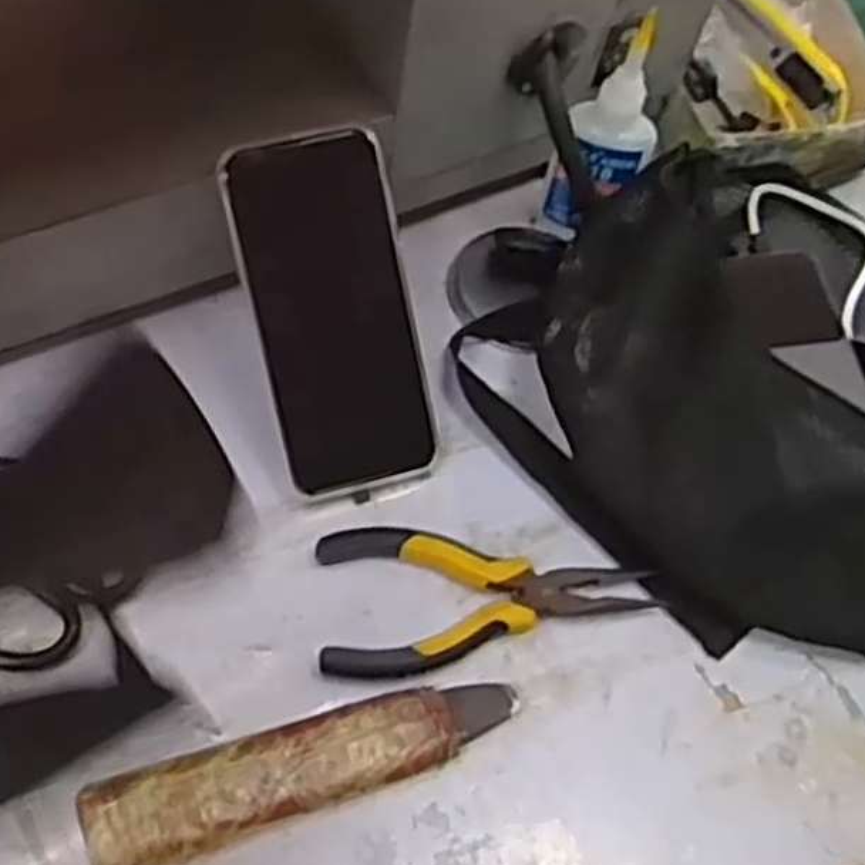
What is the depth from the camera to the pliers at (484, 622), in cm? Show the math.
Edges: (324, 566), (631, 569)
Real size across the line of sight: about 14.0 cm
Apparent size = sqrt((631 - 324)^2 + (569 - 566)^2) = 307 px
Focal length: about 1050 px
Distance = focal length * real size / apparent size = 1050 * 14.0 / 307 = 47.9 cm
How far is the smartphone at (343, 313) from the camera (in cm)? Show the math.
Edges: (288, 138), (367, 498)
Real size across the line of sight: about 17.3 cm
Apparent size = sqrt((367 - 288)^2 + (498 - 138)^2) = 369 px
Distance = focal length * real size / apparent size = 1050 * 17.3 / 369 = 49.2 cm
